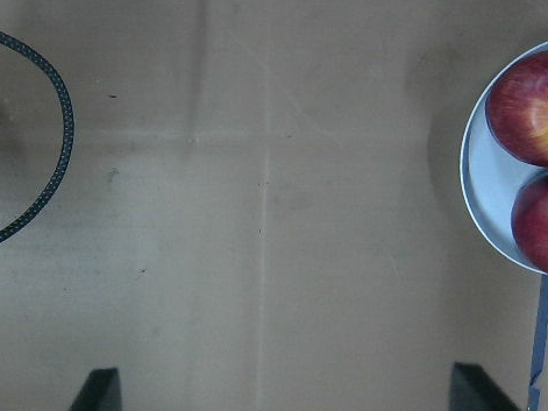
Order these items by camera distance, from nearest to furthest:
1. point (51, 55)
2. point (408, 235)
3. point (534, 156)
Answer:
point (534, 156), point (51, 55), point (408, 235)

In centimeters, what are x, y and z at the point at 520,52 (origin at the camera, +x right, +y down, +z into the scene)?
(18.7, -11.6, 41.8)

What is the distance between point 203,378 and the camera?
45.7 centimetres

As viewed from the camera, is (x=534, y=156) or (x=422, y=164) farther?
(x=422, y=164)

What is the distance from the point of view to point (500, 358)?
0.47 metres

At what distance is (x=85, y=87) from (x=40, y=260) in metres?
0.14

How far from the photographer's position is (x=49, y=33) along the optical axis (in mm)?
397

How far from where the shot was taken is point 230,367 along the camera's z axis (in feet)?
1.50

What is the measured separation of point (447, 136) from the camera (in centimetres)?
42.8

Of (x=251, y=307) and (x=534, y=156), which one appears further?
(x=251, y=307)

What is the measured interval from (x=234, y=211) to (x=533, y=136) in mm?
219

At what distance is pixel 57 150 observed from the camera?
16.34 inches

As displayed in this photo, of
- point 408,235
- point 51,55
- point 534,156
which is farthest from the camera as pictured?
point 408,235

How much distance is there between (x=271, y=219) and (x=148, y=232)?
10.0cm

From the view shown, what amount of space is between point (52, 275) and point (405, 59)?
32.8 centimetres

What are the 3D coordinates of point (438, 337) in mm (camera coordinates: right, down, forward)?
(135, 109, 460)

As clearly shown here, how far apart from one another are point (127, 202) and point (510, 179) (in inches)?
11.79

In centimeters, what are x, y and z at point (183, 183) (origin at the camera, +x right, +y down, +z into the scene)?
(-7.2, -1.8, 42.5)

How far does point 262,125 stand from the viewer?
419 millimetres

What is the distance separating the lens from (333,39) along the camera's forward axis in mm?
409

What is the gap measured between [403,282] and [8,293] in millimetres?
323

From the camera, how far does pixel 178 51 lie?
405 mm

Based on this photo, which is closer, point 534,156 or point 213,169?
point 534,156
